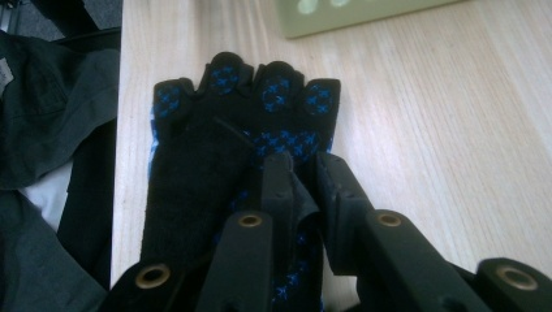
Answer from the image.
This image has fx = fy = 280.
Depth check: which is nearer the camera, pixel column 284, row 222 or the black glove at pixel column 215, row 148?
Pixel column 284, row 222 is nearer the lens.

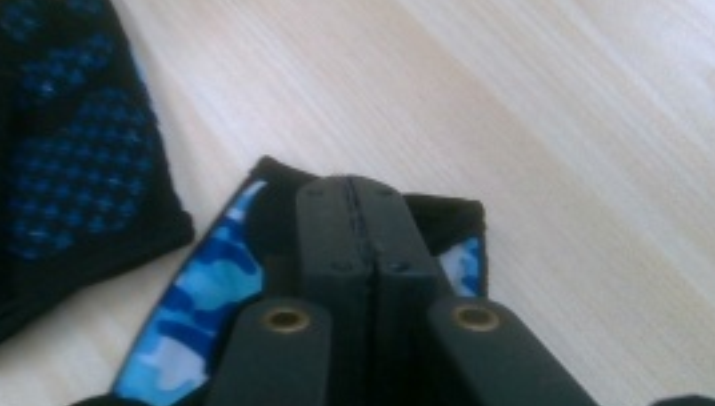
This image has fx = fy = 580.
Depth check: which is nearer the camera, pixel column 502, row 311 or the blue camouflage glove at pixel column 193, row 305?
Pixel column 502, row 311 is nearer the lens.

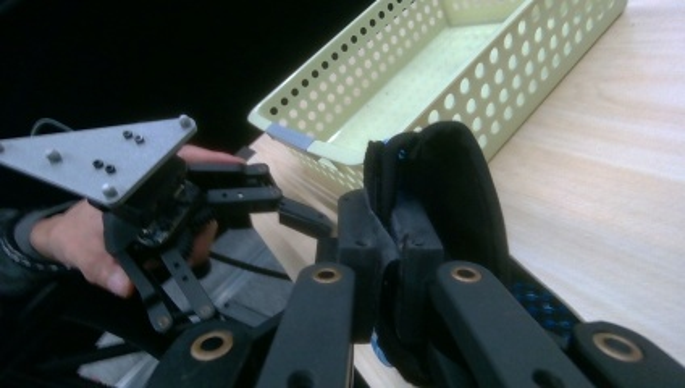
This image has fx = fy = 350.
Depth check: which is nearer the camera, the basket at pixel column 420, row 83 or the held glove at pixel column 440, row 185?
The held glove is nearer the lens.

